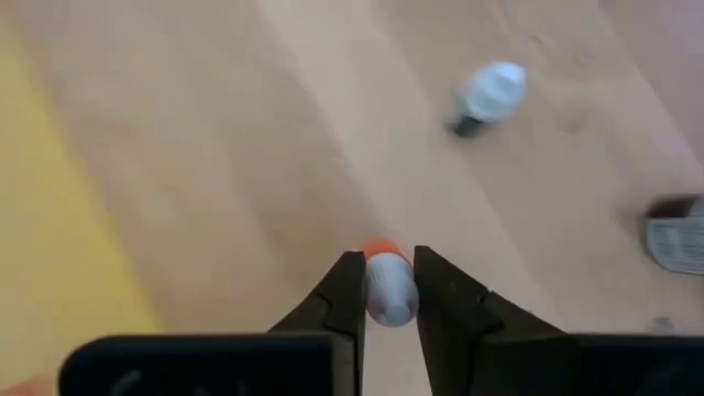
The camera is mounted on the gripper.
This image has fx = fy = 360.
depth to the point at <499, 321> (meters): 0.06
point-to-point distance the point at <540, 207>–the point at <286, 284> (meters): 0.12
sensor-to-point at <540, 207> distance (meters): 0.16
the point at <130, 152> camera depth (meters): 0.16
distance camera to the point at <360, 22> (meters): 0.17
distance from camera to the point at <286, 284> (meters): 0.15
